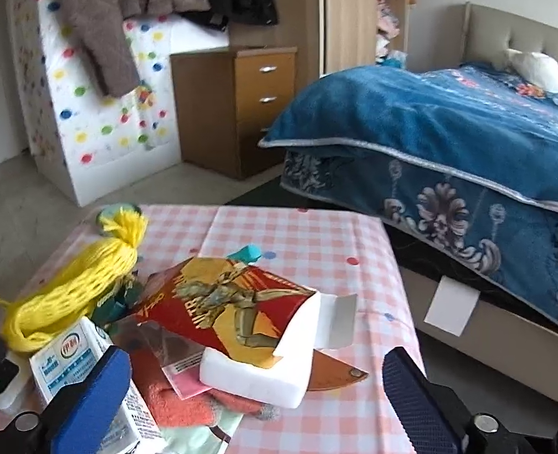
> 10 centimetres — is the white foam block at 261,386 closer than that to the camera?
No
> how far is it the surface at 164,121 to the white foam block at 261,386
Roughly is fine.
163 centimetres
> Going by depth from the camera, is the surface at 492,255 the nearer one relative to the surface at 295,433?
No
> Depth difference? the surface at 423,248 vs. the surface at 298,268. Roughly is fine.
18 centimetres
